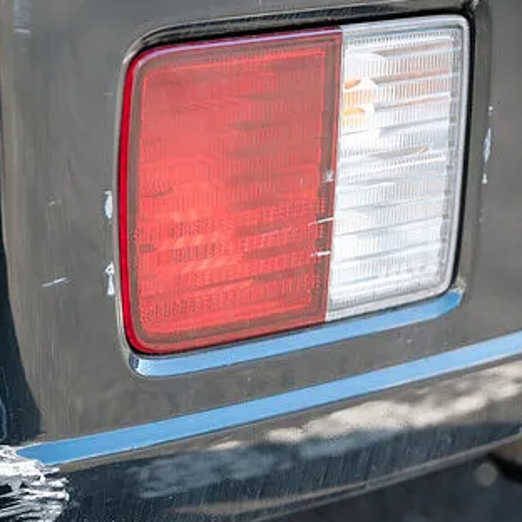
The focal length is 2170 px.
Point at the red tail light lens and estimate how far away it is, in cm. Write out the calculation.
Position in the image: (228, 188)
Opposite edges: (198, 345), (258, 37)
Size in the image = sqrt((258 - 198)^2 + (345 - 37)^2) = 314 px
True size: about 22.0 cm
Depth = focal length * true size / size in the image = 2170 * 22.0 / 314 = 152.0 cm
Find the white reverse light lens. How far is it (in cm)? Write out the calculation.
Position in the image: (397, 161)
Opposite edges: (380, 308), (414, 20)
Size in the image = sqrt((414 - 380)^2 + (308 - 20)^2) = 290 px
True size: about 21.0 cm
Depth = focal length * true size / size in the image = 2170 * 21.0 / 290 = 157.1 cm
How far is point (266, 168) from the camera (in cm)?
152.4
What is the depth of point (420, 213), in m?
1.591
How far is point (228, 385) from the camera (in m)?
1.572
